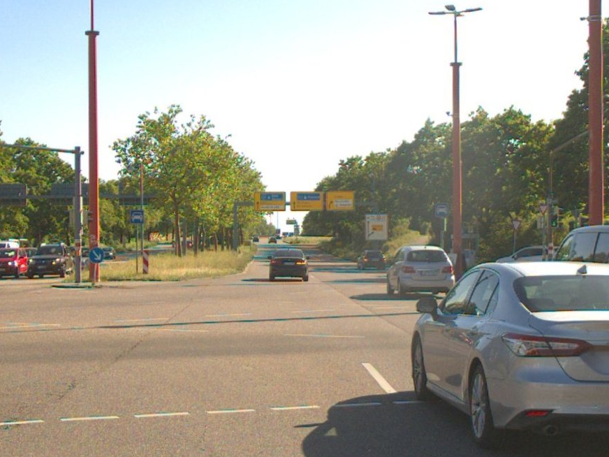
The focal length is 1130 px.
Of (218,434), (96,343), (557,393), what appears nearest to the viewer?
(557,393)

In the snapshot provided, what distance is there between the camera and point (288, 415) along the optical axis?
35.2 feet

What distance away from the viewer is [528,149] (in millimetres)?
72797

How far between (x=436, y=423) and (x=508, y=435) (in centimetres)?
187

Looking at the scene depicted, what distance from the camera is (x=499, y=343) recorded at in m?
8.84

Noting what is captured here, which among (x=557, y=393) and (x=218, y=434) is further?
(x=218, y=434)

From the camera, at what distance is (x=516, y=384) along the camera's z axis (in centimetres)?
830

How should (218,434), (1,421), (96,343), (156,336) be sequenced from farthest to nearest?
(156,336) > (96,343) > (1,421) > (218,434)

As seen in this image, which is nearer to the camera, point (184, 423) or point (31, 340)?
point (184, 423)

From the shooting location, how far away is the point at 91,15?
47638mm

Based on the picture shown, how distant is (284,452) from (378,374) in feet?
17.6

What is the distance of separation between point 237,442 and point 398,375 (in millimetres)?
5139

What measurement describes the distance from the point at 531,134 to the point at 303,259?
2733cm

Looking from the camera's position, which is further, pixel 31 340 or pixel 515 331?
pixel 31 340

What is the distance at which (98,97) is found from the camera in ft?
157

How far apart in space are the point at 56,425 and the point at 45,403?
1275mm

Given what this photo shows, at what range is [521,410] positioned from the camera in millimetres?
8176

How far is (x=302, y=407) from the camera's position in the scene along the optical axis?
36.7ft

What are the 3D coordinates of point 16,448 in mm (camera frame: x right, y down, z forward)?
(-2272, 1652, 8801)

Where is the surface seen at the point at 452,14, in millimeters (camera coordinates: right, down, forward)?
(7209, -9936, 55405)

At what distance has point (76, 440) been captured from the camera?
9.30 meters

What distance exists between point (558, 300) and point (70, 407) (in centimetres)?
511

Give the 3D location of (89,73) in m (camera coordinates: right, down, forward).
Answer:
(-9.14, -6.29, 47.62)
